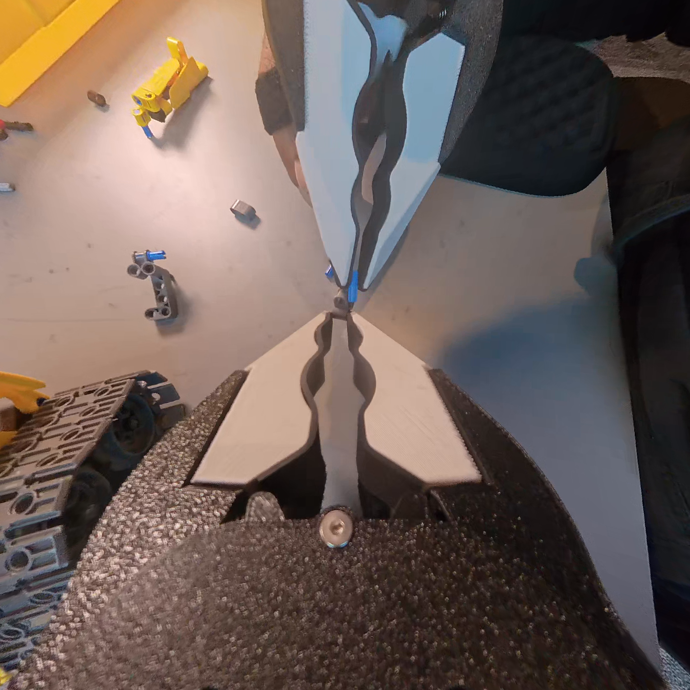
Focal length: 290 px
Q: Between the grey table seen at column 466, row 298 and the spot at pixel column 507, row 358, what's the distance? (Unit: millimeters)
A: 45 millimetres
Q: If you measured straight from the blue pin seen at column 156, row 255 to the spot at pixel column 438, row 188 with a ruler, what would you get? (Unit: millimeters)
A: 189 millimetres
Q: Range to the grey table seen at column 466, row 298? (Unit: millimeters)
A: 187 millimetres
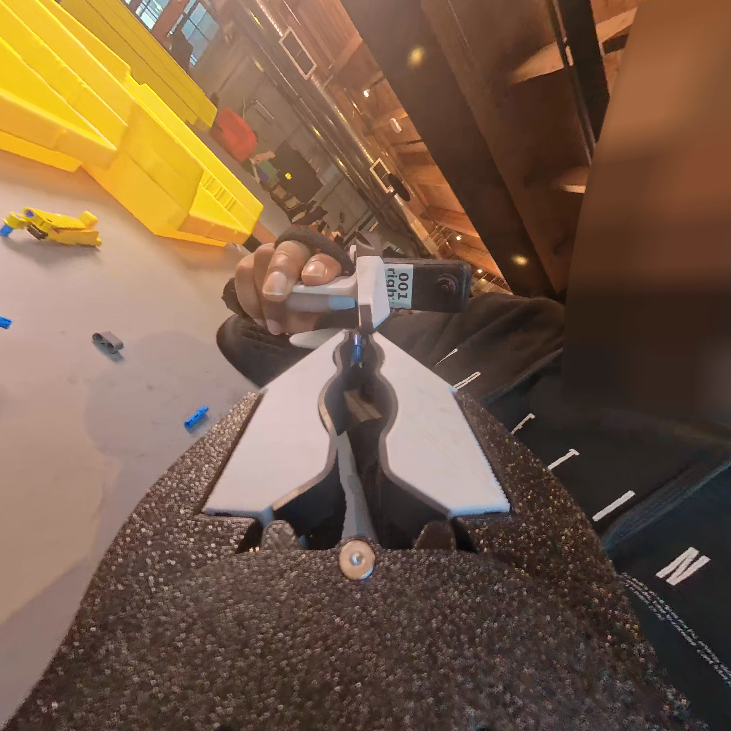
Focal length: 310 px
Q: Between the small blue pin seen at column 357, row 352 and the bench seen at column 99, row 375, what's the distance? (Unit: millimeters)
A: 161 millimetres
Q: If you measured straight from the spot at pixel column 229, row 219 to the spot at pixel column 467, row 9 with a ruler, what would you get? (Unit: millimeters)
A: 3882 millimetres
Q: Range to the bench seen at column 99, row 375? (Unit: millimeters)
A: 181 millimetres
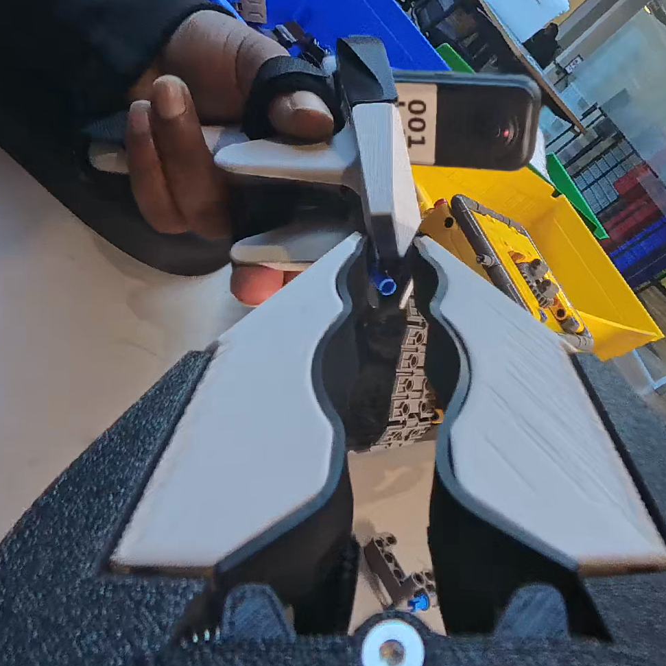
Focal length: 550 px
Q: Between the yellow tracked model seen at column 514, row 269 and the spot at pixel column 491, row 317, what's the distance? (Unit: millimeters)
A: 188 millimetres
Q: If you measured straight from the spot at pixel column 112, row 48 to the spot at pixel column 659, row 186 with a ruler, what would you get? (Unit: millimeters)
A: 5433 millimetres
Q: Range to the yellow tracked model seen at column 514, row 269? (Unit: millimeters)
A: 274 millimetres
